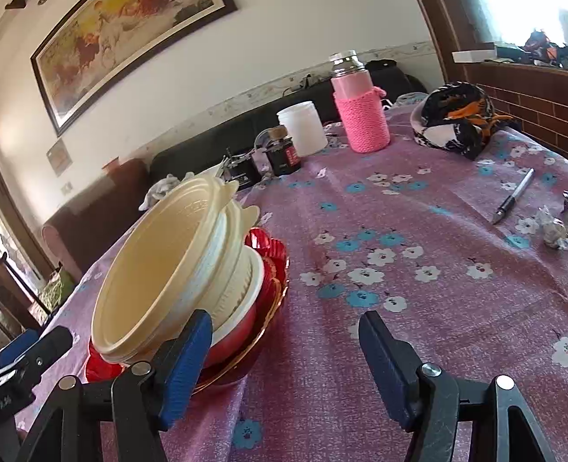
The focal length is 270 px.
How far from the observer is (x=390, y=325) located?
0.169 m

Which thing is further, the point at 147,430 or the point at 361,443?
the point at 361,443

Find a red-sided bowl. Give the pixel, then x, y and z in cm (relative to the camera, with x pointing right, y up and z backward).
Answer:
[236, 329], at (-2.9, -6.0, -15.8)

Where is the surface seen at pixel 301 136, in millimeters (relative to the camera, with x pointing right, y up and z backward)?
(37, 200, -555)

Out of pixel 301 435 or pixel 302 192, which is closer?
pixel 301 435

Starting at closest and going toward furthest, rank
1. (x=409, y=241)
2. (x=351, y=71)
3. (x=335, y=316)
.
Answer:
1. (x=335, y=316)
2. (x=409, y=241)
3. (x=351, y=71)

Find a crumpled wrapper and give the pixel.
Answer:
(555, 231)

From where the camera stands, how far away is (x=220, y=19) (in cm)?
138.7

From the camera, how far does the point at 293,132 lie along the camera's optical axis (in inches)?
21.78

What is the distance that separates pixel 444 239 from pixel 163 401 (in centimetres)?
23.7

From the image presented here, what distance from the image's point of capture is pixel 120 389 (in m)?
0.059

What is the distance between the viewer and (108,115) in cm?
173.0

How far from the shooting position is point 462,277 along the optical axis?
0.570 feet

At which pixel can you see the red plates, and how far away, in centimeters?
(273, 247), 22.1 centimeters

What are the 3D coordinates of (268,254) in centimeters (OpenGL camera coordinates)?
(-1.2, -1.8, -21.7)

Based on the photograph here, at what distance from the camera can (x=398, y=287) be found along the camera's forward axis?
196mm

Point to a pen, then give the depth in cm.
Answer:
[513, 198], 20.4 cm

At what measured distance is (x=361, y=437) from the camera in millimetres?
110

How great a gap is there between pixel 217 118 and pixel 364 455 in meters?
1.951

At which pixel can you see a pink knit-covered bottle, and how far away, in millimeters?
(360,113), 425 millimeters

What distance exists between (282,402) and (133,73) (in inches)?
87.68

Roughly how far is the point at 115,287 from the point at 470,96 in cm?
53.3

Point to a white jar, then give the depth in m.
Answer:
(302, 129), 0.548 m
